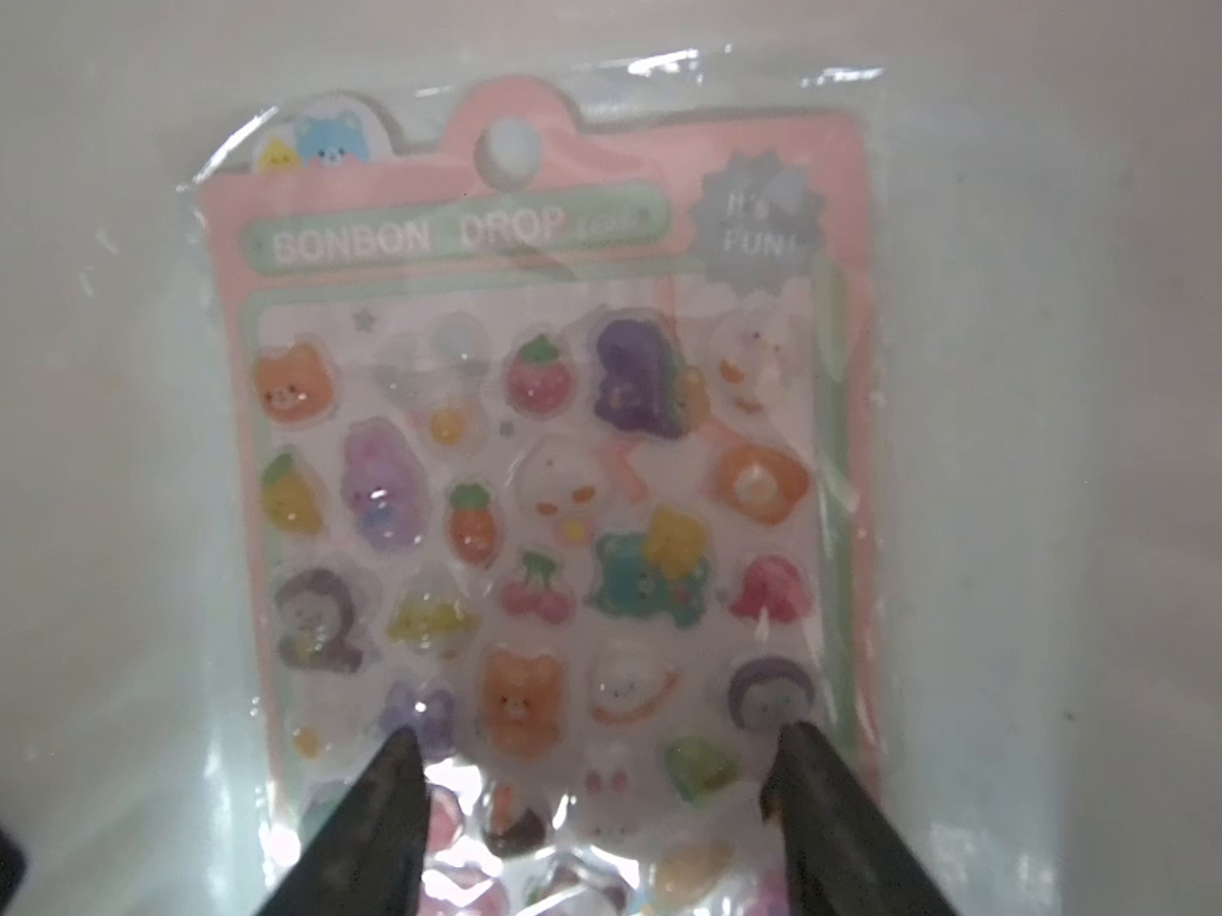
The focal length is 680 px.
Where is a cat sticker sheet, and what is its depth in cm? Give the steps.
Pixel: (556, 355)
Opposite edges: (248, 541), (869, 533)
Size in pixels = √((869 - 248)² + (541 - 533)²) = 621 px
True size ≈ 9.5 cm
Depth = focal length × true size / size in pixels = 680 × 9.5 / 621 = 10.4 cm
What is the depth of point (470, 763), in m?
0.10
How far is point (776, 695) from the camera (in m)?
0.10
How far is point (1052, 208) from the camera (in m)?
0.09
